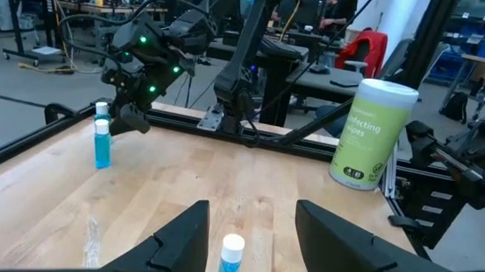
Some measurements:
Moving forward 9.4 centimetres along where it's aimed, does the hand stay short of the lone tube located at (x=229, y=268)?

Yes.

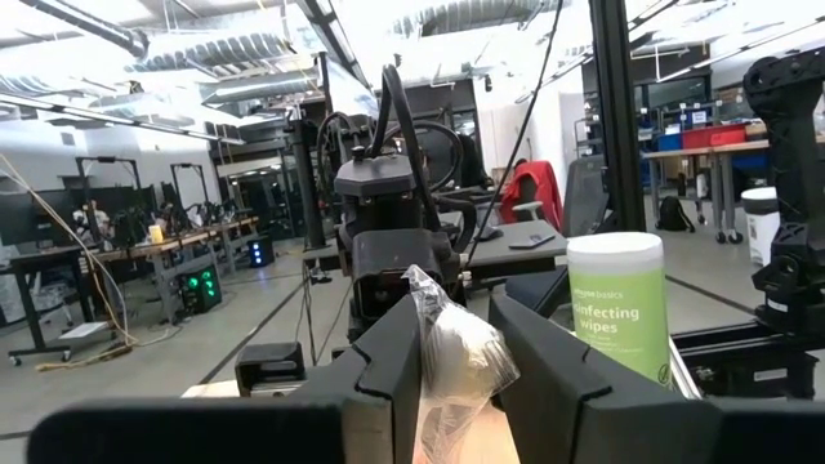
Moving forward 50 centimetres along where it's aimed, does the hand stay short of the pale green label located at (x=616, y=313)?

No.

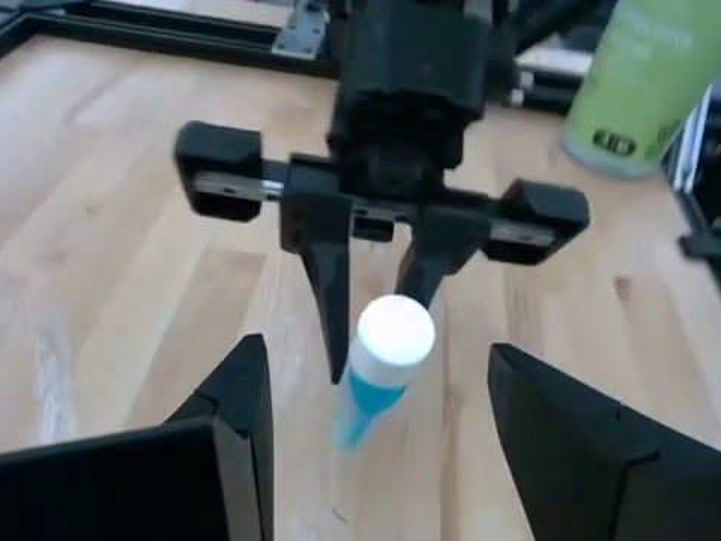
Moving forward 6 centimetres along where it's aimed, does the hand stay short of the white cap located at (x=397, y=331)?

No.

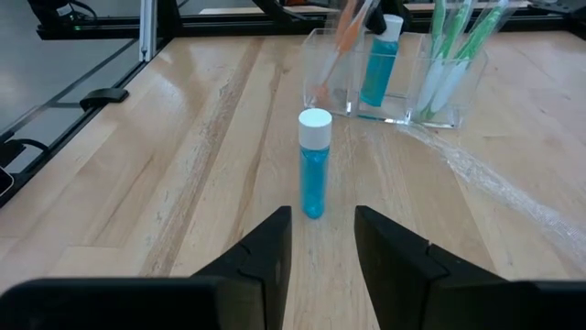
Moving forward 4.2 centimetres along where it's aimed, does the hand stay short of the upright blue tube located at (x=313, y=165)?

Yes.

